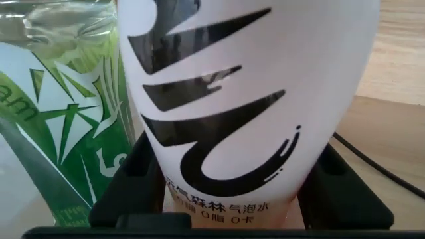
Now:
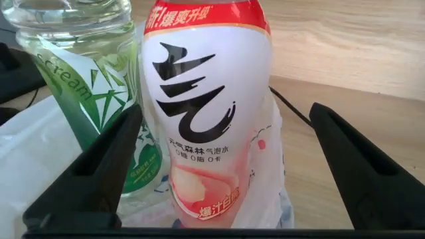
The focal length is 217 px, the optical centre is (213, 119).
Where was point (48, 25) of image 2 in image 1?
out of view
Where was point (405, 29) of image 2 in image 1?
out of view
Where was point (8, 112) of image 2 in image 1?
out of view
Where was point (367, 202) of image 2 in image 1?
on the gripper
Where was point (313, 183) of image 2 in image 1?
hidden
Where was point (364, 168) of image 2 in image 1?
on the gripper
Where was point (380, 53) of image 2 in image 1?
out of view
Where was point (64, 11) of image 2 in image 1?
out of view
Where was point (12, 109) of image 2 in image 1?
out of view
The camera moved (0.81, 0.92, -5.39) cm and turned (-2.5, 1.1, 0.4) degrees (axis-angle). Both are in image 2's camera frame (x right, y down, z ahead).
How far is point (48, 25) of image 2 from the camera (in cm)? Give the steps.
Match in image 1: out of view, so can't triangulate
Estimated depth ≈ 10.2 cm
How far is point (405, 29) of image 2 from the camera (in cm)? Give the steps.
Match in image 1: out of view, so can't triangulate
Estimated depth ≈ 28.8 cm
